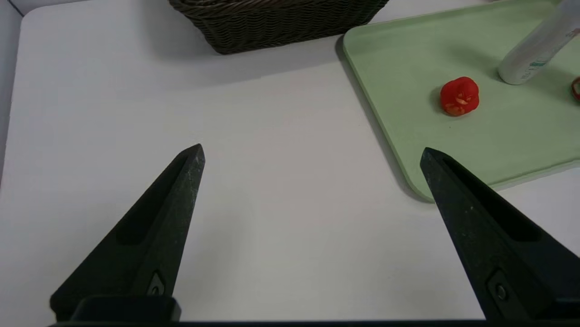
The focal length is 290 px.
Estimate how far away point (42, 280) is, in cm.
27.5
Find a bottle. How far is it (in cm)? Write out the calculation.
Location: (539, 45)
Opposite edges: (532, 31), (555, 55)
Apparent span = √((555 - 532)² + (55 - 31)²) = 33 px
Physical span ≈ 3.9 cm
Distance = focal length · physical span / apparent span = 290 · 3.9 / 33 = 34.3 cm
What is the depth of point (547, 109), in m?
0.376
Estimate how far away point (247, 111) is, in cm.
36.4
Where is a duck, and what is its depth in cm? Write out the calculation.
Location: (459, 96)
Opposite edges: (453, 79), (466, 114)
Apparent span = √((466 - 453)² + (114 - 79)²) = 37 px
Physical span ≈ 4.5 cm
Distance = focal length · physical span / apparent span = 290 · 4.5 / 37 = 35.3 cm
